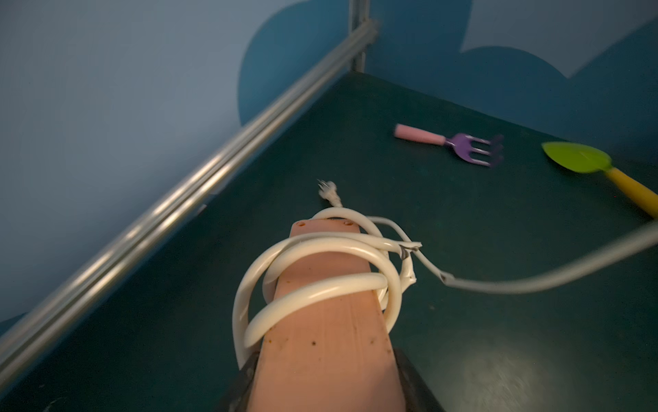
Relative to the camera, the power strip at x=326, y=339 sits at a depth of 87 millimetres.
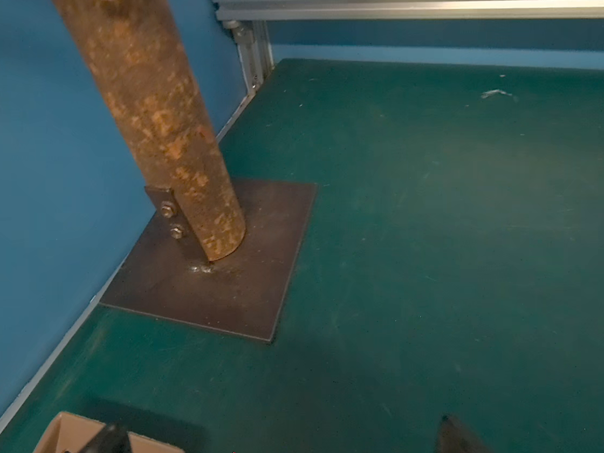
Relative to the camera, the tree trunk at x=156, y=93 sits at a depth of 181 millimetres.
